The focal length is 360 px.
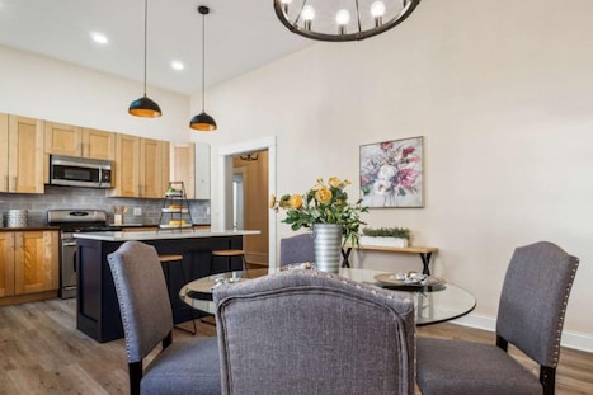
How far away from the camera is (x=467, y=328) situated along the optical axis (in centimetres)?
336

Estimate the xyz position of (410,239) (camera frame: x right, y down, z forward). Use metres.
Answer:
(1.21, 0.45, 3.79)

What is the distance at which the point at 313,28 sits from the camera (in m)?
4.28

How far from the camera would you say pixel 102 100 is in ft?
18.4

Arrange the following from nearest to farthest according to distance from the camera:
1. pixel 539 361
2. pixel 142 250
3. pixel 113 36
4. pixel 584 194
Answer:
pixel 539 361, pixel 142 250, pixel 584 194, pixel 113 36

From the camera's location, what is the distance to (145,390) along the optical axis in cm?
133

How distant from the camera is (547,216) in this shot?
3.02m

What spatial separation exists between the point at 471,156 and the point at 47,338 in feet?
13.8

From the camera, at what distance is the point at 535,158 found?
10.2ft

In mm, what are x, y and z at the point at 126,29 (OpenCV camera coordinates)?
(-2036, -1995, 4363)

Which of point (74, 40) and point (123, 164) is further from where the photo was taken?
point (123, 164)

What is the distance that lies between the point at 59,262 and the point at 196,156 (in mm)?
2586

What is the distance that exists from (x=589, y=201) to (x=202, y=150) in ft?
17.3

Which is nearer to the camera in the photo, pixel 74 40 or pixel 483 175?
pixel 483 175

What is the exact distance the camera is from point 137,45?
4.75 metres

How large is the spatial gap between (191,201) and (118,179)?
4.49 ft

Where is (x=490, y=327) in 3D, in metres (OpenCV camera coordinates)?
(1.79, 1.20, 3.27)

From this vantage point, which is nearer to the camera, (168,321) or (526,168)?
(168,321)

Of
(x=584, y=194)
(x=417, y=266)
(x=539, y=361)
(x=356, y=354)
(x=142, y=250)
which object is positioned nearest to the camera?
(x=356, y=354)

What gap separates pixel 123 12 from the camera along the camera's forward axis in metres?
4.00

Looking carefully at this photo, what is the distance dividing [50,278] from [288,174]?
336cm

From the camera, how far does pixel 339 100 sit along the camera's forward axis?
4493 millimetres

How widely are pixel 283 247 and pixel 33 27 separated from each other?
4.14m
